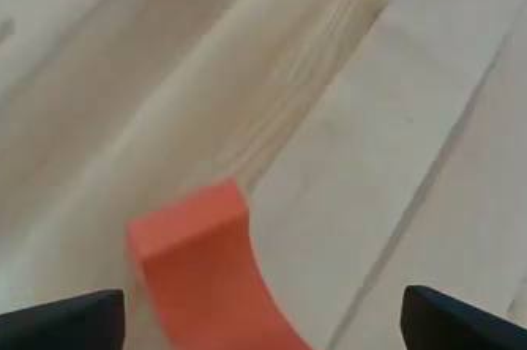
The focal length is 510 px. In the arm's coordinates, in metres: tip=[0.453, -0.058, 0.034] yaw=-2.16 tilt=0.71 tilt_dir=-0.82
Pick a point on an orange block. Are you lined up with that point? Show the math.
Orange block: at (235, 346)
Where the gripper would land if lowered straight down: (241, 325)
Offset right in the picture ≈ -0.001 m
Offset up in the picture ≈ -0.006 m
Picture right, in the arm's axes = (cos(yaw), sin(yaw)) = (cos(-2.16), sin(-2.16)) = (-0.556, -0.831)
Picture up, in the arm's axes = (-sin(yaw), cos(yaw)) = (0.831, -0.556)
Move = offset right · picture right + offset up · picture up = -0.001 · (-0.556, -0.831) + (-0.006) · (0.831, -0.556) = (-0.004, 0.004) m
Goal = tip + move = (0.453, -0.058) + (-0.004, 0.004) = (0.449, -0.054) m
Distance to move = √((-0.004)² + 0.004²) = 0.006 m
Lined up (within 0.02 m)? 0.006 < 0.02, so yes
